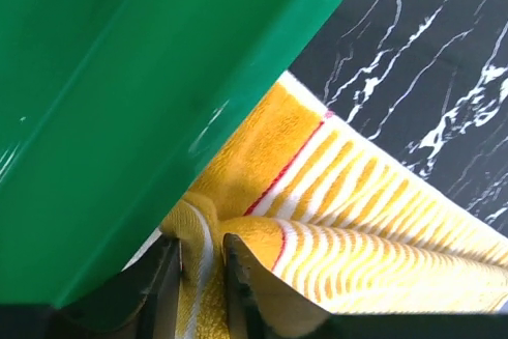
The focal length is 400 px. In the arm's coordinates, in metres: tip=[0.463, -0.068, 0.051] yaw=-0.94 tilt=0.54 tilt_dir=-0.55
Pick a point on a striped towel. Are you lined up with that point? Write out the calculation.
Striped towel: pixel (327, 210)
Spot straight below the gripper: (166, 190)
Gap right in the image ~ 0.098 m
Gap up in the image ~ -0.048 m
Image right, in the arm's axes = (cos(yaw), sin(yaw)) = (cos(-0.94), sin(-0.94)) = (0.590, -0.808)
Image up, in the arm's axes = (-sin(yaw), cos(yaw)) = (0.808, 0.590)
Move = gap right * image right + gap up * image up = 0.098 * (0.590, -0.808) + (-0.048) * (0.808, 0.590) = (0.019, -0.108) m
Goal = tip + move = (0.463, -0.068) + (0.019, -0.108) = (0.482, -0.176) m
Distance to move = sqrt(0.019**2 + (-0.108)**2) = 0.110 m
Lined up (within 0.02 m)? 0.110 >= 0.02, so no
